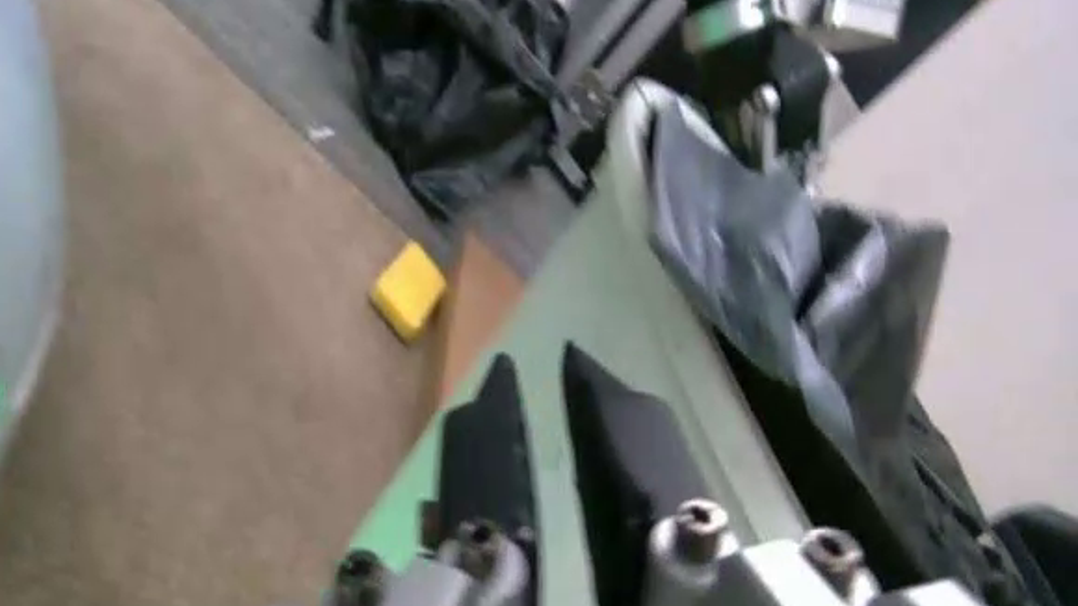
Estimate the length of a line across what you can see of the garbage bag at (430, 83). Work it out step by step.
Physical size ≈ 30.1 cm
Edges: (357, 81), (556, 87)
Size in pixels = √((556 − 357)² + (87 − 81)²) = 199 px
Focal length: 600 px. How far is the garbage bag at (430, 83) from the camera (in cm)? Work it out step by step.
Distance from the camera = focal length × physical size / size in pixels = 600 × 30.1 / 199 = 90.8 cm
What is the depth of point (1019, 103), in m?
0.583
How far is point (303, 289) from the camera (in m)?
0.669
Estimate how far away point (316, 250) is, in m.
0.712
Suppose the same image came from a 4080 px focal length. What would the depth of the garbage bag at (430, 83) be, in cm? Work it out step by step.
Distance from the camera = focal length × physical size / size in pixels = 4080 × 30.1 / 199 = 617.1 cm
